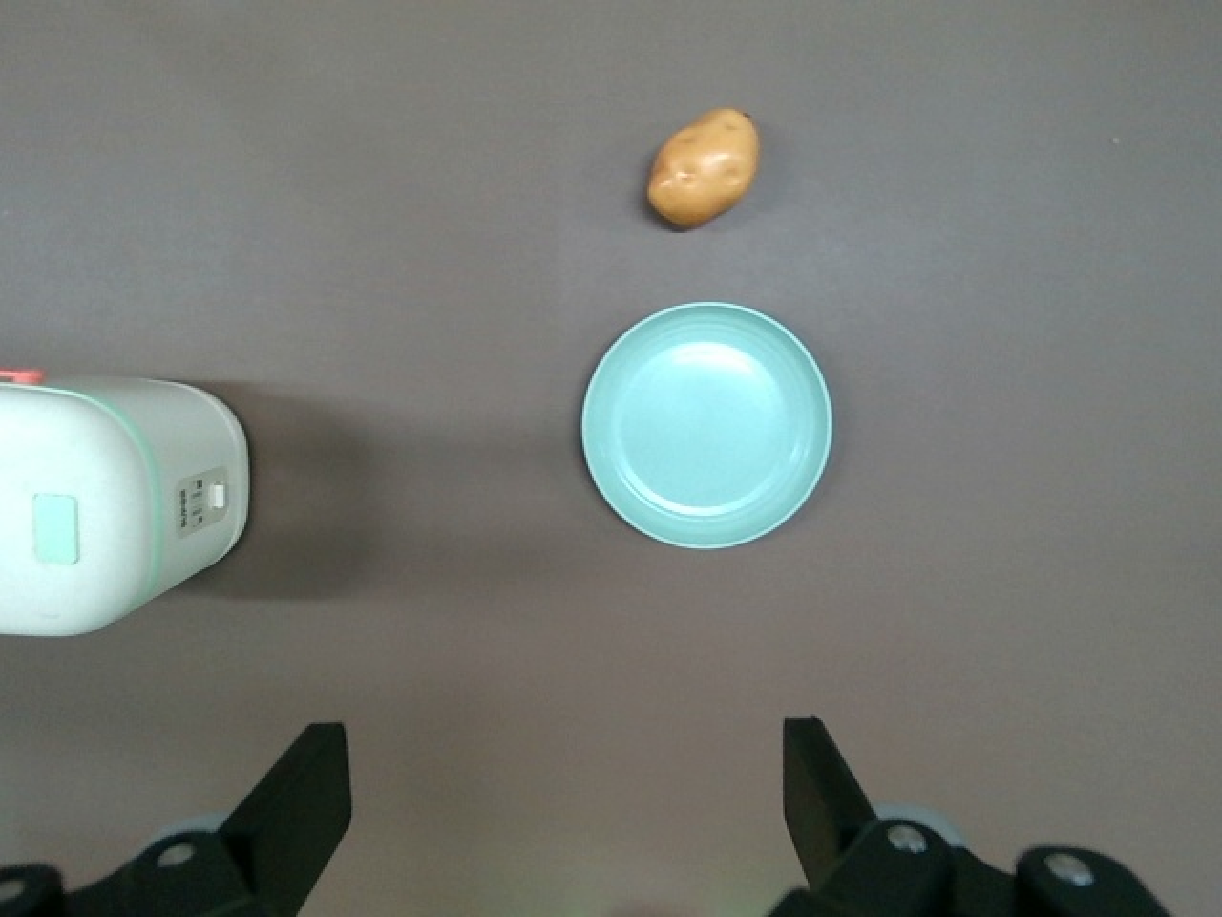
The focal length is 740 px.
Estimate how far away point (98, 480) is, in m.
0.450
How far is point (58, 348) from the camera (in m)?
0.619
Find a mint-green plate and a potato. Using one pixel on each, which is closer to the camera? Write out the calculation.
Mint-green plate: at (707, 425), depth ≈ 60.6 cm
Potato: at (703, 169), depth ≈ 52.8 cm
Comparison: 52.8 < 60.6
Closer to the camera: potato
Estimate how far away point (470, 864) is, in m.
0.687
